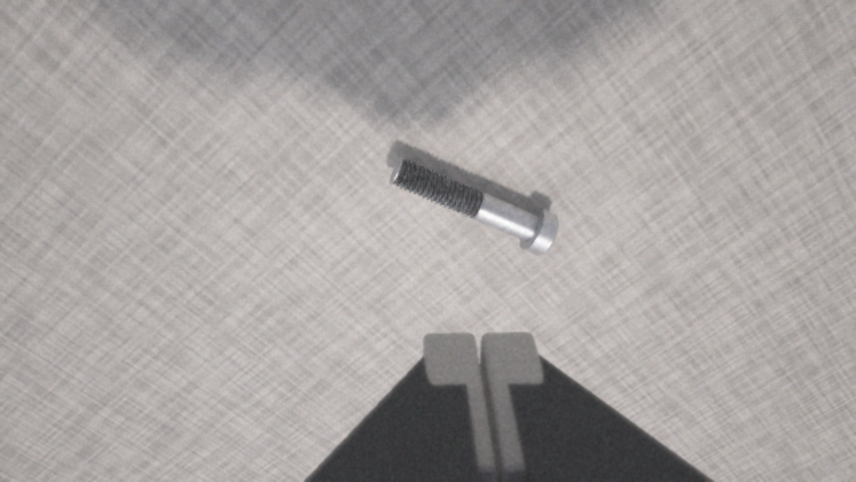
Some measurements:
Q1. What's the straight-line gap from fingertip to the bolt seen at [479, 206]?
A1. 6.4 centimeters

Q2. What movement along the gripper's own three axes takes its tips to the point at [593, 20]?
A2. 3.3 centimeters right, 4.7 centimeters up, 7.2 centimeters forward

Q3. Q: how far are the fingertips from the point at [344, 228]?
A3. 7.8 centimeters

Q4. Fingertips to the point at [841, 340]: how far?
A4. 16.0 centimeters

